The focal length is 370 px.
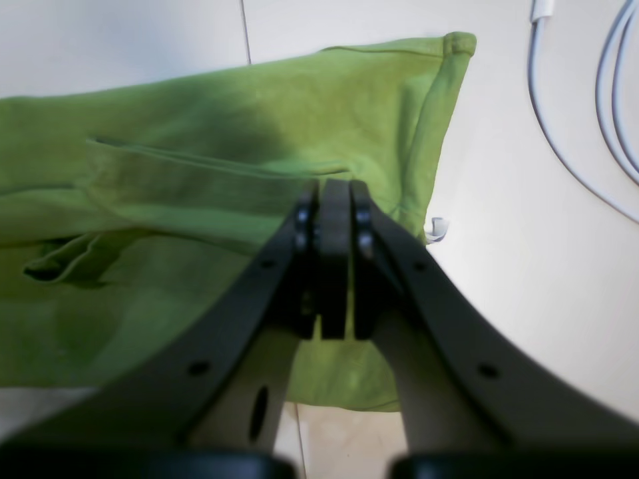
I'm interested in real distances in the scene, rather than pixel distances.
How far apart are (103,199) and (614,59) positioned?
27.7cm

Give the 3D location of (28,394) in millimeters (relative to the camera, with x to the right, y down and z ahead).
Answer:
(-145, 77, 190)

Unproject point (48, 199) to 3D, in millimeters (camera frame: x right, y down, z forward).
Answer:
(-120, -18, 170)

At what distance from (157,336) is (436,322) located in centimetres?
15.2

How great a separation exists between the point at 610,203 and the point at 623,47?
0.088 metres

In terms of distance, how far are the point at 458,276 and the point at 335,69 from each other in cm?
12.9

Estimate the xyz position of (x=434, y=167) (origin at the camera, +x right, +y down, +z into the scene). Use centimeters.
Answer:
(5.8, -3.6, 17.9)

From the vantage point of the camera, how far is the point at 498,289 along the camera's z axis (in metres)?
0.205

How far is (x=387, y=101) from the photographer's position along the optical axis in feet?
0.580

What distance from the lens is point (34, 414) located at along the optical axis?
0.626 ft

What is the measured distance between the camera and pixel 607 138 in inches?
7.73

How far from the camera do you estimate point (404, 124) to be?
0.576ft

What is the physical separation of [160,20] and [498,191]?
208mm

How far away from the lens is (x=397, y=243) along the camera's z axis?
0.294 ft

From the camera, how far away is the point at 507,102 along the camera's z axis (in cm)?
19.7

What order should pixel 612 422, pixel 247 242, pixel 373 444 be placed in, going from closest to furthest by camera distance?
pixel 612 422 → pixel 247 242 → pixel 373 444

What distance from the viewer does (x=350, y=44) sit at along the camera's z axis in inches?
7.65

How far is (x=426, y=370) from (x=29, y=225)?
0.187 m

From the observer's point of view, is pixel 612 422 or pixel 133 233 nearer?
pixel 612 422

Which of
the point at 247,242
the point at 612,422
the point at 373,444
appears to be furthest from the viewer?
the point at 373,444

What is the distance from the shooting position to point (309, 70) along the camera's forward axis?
0.174 m

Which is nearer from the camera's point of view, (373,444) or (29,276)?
(29,276)
